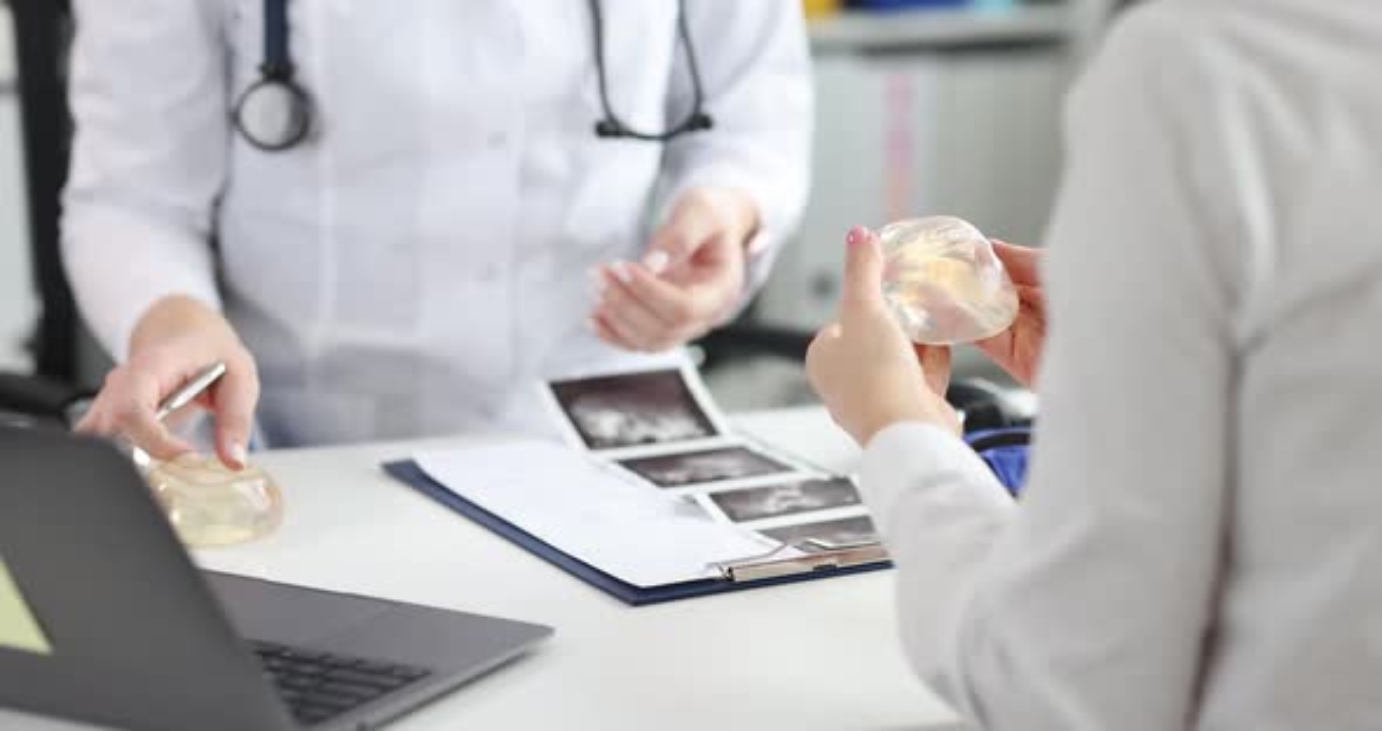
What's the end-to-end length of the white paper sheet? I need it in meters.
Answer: Approximately 0.28 metres.
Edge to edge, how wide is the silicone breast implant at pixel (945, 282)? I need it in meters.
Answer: Approximately 0.10 metres.
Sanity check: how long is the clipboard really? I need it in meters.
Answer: Approximately 0.36 metres.
